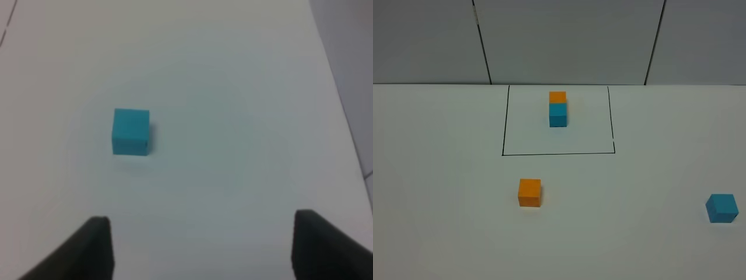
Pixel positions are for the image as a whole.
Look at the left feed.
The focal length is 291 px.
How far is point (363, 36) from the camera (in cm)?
44.2
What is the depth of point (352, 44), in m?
0.462
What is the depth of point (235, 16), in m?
0.524
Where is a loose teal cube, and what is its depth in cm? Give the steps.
Position in the image: (131, 132)
Endpoints: (131, 109), (131, 154)
Size in the image = 154 - 109 = 45 px
Physical size ≈ 5.4 cm
Depth = focal length × physical size / size in the image = 291 × 5.4 / 45 = 34.9 cm
